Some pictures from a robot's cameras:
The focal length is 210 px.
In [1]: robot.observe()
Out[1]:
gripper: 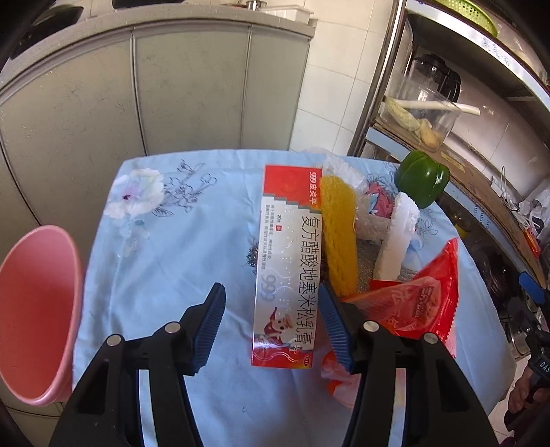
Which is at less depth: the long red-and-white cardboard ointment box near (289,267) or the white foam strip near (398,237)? Closer: the long red-and-white cardboard ointment box
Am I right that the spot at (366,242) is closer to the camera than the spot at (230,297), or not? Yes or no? No
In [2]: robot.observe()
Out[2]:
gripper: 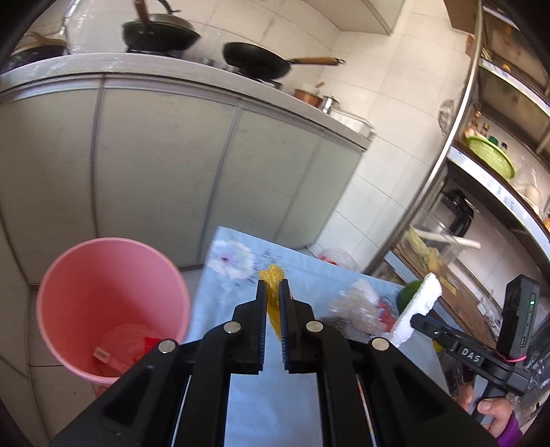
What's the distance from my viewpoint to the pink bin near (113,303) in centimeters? It's roughly 30.3 cm from the lens.
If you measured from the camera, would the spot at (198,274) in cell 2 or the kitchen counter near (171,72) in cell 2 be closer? Going with the kitchen counter near (171,72) in cell 2.
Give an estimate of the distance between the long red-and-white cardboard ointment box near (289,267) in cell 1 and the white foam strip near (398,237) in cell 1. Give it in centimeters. 12.3 cm
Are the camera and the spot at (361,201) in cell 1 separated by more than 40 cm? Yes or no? No
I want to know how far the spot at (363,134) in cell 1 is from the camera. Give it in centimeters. It's 46.1 cm away.
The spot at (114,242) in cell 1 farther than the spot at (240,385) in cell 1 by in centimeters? The spot at (114,242) in cell 1 is 4.7 cm farther back.
